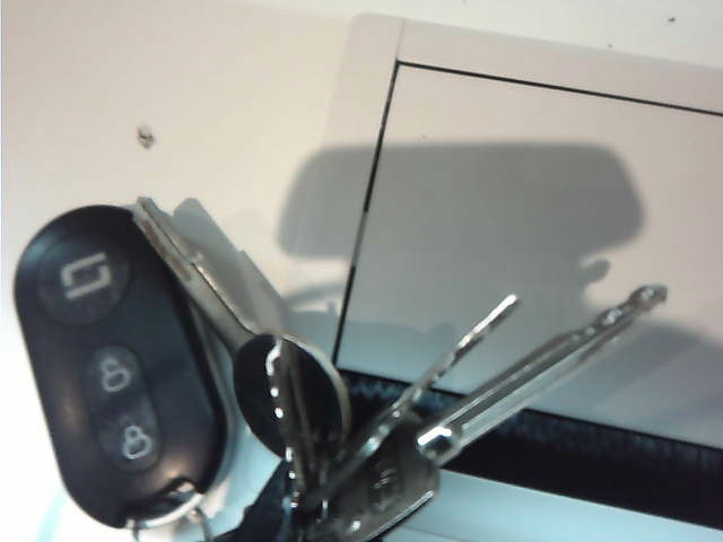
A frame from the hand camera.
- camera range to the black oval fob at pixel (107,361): 11.1 cm
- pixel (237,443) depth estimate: 11.8 cm
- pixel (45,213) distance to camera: 13.2 cm
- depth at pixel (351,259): 12.7 cm
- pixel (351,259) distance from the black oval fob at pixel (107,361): 5.9 cm
